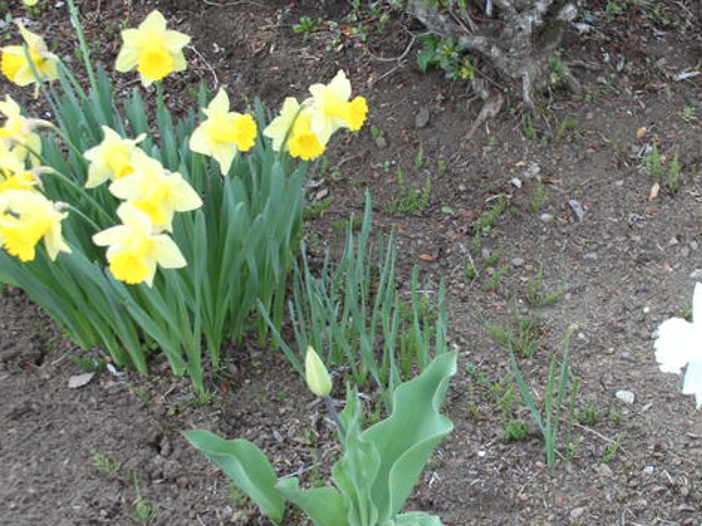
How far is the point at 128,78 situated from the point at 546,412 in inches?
65.7

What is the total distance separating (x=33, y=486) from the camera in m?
2.62

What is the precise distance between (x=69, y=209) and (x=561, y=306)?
121 cm

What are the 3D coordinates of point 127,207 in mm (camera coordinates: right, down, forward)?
(-367, -91, 2263)

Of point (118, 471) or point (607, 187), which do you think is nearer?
point (118, 471)

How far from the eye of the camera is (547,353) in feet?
9.80

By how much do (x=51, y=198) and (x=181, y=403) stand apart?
499mm

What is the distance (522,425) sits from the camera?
2769 millimetres

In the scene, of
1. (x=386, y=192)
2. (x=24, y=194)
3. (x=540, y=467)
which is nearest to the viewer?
(x=24, y=194)

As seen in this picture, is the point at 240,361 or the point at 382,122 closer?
the point at 240,361

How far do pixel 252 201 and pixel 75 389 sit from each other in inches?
21.5

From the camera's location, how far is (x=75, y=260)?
259 centimetres

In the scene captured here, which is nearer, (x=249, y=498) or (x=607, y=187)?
(x=249, y=498)

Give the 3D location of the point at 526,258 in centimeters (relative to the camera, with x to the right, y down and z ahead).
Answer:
(43, -1, 326)

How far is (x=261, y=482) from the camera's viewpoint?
7.87 ft

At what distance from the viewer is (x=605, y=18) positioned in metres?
4.02

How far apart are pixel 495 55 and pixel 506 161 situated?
0.29m

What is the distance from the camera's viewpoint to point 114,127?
2869mm

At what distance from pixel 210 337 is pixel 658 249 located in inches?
46.4

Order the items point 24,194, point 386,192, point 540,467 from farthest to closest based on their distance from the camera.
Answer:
1. point 386,192
2. point 540,467
3. point 24,194

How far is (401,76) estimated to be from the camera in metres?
3.76

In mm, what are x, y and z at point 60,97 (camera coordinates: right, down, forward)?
(-672, -385, 3200)

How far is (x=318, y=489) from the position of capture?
229 cm
